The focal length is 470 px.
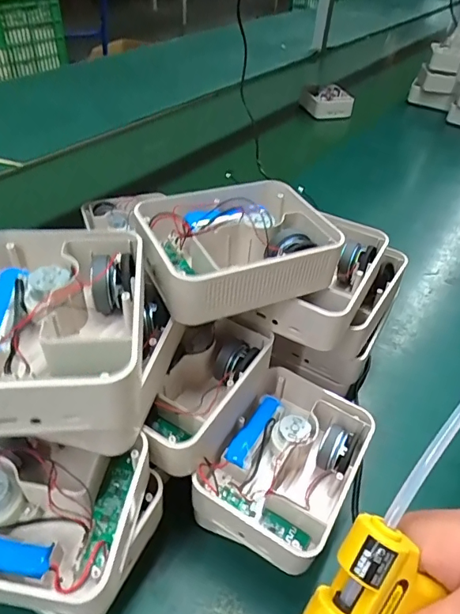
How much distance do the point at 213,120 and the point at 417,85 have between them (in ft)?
1.665

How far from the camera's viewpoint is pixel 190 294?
28.6 centimetres

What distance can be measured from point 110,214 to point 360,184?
2.427ft

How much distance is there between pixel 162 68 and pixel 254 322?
1.384 metres

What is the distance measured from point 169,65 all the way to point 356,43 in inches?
38.28

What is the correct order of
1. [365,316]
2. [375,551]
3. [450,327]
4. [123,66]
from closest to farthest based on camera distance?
[375,551]
[365,316]
[450,327]
[123,66]

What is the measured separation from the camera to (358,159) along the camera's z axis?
1.160 m

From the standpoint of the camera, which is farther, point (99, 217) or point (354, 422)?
point (99, 217)

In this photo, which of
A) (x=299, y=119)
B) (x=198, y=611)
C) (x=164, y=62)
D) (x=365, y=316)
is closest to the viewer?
(x=198, y=611)

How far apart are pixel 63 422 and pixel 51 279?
0.085m

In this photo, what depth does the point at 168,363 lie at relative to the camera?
1.091 feet

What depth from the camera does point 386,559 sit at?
0.241 metres

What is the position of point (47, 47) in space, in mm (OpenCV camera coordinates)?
(-675, -958, 1717)

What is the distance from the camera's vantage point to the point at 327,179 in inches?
47.77

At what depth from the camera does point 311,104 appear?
1078 millimetres

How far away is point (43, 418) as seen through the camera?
226mm

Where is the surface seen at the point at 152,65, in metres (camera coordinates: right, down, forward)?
(-0.255, -0.800, 1.543)

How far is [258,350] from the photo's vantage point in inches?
14.14

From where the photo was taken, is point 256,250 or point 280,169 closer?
point 256,250

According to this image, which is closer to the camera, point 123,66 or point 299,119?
point 299,119

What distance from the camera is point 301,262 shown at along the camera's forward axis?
0.303 m

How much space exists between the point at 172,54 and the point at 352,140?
69.1cm

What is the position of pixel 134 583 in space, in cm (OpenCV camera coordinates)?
(-7.1, 20.6, 34.8)
